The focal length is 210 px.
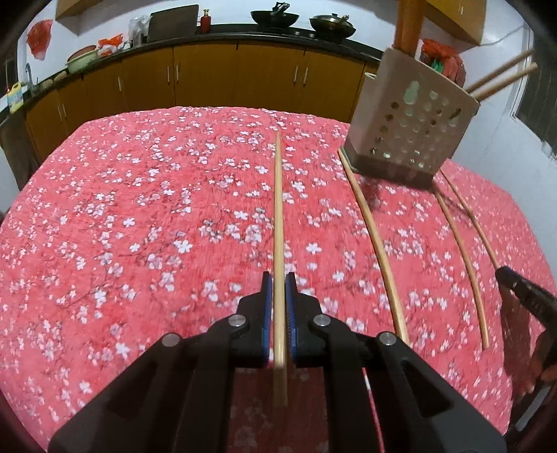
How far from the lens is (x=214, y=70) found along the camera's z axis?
0.97 metres

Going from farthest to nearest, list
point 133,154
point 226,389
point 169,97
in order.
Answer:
point 169,97 > point 133,154 > point 226,389

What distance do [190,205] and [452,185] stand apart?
384 mm

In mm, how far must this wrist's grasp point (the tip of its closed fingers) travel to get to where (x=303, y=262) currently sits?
26

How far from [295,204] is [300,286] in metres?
0.07

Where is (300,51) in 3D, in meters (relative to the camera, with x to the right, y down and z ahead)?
(0.132, -1.001, 0.913)

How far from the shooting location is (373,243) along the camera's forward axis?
6.41 inches

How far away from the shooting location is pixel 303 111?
1.23 m

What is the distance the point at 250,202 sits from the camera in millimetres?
175

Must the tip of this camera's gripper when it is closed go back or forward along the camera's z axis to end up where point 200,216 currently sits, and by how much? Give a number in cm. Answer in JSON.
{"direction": "forward", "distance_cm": 2.8}

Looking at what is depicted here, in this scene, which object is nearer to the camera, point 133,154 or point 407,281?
point 407,281

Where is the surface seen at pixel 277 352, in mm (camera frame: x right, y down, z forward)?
(0, 65, 98)

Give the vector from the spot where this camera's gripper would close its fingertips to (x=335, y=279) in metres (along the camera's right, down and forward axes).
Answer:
(0.040, 0.001, 0.009)

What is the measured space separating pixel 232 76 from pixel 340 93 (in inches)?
26.55

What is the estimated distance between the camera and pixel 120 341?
8.9cm

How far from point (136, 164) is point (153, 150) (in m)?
0.03

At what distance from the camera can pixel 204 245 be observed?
0.468 feet

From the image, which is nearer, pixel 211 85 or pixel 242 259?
pixel 242 259

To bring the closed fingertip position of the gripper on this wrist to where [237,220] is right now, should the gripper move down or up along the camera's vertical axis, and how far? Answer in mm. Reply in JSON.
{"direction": "up", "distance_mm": 40}

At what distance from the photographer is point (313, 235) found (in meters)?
0.16

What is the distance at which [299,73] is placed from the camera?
1.02m

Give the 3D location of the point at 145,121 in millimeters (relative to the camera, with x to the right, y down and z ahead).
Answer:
(-206, -166, 258)

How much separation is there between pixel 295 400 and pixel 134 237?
154mm

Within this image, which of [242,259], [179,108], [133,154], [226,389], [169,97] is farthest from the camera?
[169,97]

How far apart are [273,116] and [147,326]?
0.994ft

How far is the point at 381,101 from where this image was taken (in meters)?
0.16

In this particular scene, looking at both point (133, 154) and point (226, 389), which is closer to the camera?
point (226, 389)
